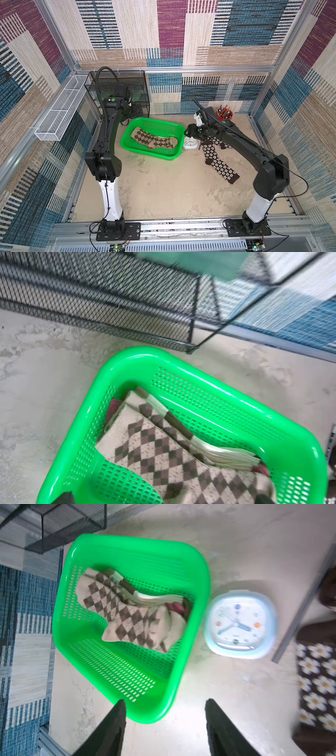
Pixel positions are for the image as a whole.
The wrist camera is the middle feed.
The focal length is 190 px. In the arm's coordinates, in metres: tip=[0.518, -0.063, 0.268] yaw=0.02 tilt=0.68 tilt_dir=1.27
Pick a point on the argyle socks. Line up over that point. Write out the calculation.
Argyle socks: at (171, 467)
Where the gripper would land: (137, 456)
Gap right in the image ≈ 0.052 m
Gap up in the image ≈ -0.017 m
Image right, in the arm's axes = (cos(yaw), sin(yaw)) = (cos(0.02), sin(0.02)) = (1.000, 0.020)
Image up, in the arm's axes = (-sin(yaw), cos(yaw)) = (-0.020, 1.000)
Move = gap right × image right + gap up × image up = 0.052 × (1.000, 0.020) + (-0.017) × (-0.020, 1.000) = (0.052, -0.016) m
Goal = tip + move = (0.518, -0.063) + (0.052, -0.016) = (0.570, -0.079) m
Distance to move = √(0.052² + (-0.016)²) = 0.054 m
Lined up to begin with (within 0.02 m)? 0.054 ≥ 0.02, so no
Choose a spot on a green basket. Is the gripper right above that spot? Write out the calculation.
Green basket: at (131, 356)
Where the gripper would land: (137, 456)
Gap right in the image ≈ -0.017 m
Gap up in the image ≈ 0.121 m
Image right, in the arm's axes = (cos(yaw), sin(yaw)) = (cos(0.02), sin(0.02)) = (1.000, 0.020)
Image up, in the arm's axes = (-sin(yaw), cos(yaw)) = (-0.020, 1.000)
Move = gap right × image right + gap up × image up = -0.017 × (1.000, 0.020) + 0.121 × (-0.020, 1.000) = (-0.019, 0.121) m
Goal = tip + move = (0.518, -0.063) + (-0.019, 0.121) = (0.499, 0.058) m
Distance to move = √((-0.019)² + 0.121²) = 0.122 m
Lined up (within 0.02 m)? 0.122 ≥ 0.02, so no
